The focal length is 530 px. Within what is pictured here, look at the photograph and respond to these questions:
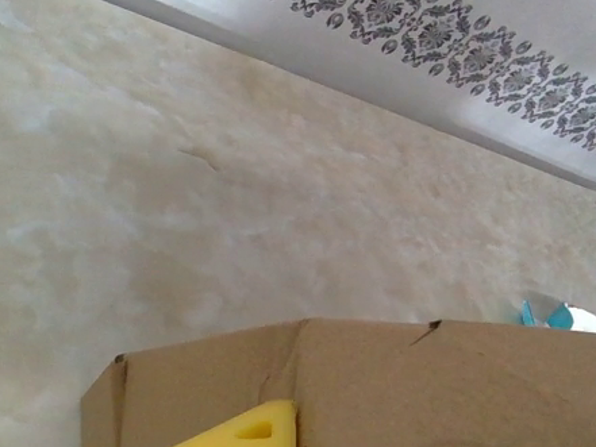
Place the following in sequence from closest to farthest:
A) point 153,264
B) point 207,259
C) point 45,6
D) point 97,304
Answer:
1. point 97,304
2. point 153,264
3. point 207,259
4. point 45,6

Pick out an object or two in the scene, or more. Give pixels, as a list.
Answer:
- cardboard panel (506, 440)

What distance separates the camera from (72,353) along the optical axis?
234mm

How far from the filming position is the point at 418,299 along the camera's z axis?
0.385 m

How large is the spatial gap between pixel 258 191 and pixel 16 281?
16.0cm

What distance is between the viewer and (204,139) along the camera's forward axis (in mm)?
348

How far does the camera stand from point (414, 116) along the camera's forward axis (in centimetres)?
54.0

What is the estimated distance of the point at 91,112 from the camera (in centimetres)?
30.8

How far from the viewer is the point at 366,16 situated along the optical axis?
441 mm

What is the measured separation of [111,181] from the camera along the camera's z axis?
0.957ft

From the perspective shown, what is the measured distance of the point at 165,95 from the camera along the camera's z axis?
13.73 inches

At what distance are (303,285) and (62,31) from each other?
215 mm

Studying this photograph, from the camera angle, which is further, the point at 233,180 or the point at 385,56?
the point at 385,56

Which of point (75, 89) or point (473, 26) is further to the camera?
point (473, 26)

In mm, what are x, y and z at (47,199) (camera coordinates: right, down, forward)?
(-126, -12, 265)

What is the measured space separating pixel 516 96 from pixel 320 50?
225 mm

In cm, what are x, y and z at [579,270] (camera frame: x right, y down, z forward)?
(29.2, 4.9, 55.0)

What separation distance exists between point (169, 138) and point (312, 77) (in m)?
0.188
